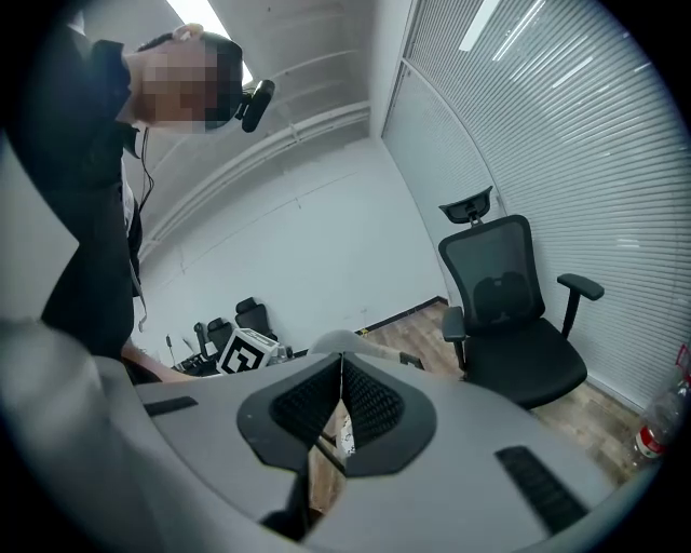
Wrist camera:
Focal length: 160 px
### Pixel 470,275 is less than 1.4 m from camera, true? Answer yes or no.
Yes.

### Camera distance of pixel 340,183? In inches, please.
81.3 in from the camera.

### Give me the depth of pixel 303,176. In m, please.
2.085 m, roughly.

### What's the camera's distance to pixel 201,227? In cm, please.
Maybe 219.9 cm.

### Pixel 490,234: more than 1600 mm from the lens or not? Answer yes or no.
No.

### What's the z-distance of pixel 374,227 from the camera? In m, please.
2.090 m, roughly.

